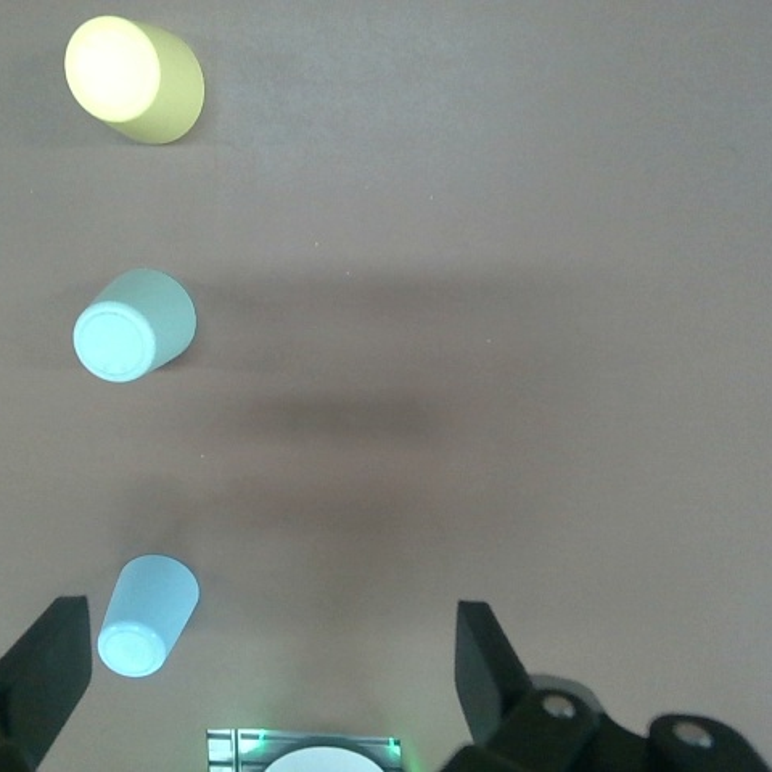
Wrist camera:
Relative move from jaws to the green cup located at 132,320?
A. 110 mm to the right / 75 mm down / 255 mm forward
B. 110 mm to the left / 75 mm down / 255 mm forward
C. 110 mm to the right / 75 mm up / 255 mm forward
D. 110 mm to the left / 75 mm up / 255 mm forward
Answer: D
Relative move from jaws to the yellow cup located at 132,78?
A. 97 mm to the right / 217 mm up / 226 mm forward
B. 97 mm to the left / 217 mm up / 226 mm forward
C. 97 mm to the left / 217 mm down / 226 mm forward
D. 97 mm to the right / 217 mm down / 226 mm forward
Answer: B
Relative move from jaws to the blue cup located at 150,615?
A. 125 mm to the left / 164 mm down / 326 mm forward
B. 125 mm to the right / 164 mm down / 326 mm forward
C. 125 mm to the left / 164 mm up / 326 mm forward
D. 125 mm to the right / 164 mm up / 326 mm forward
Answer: A
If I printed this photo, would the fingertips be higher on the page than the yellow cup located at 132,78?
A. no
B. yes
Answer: A
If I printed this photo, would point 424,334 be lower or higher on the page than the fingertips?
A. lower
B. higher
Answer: B
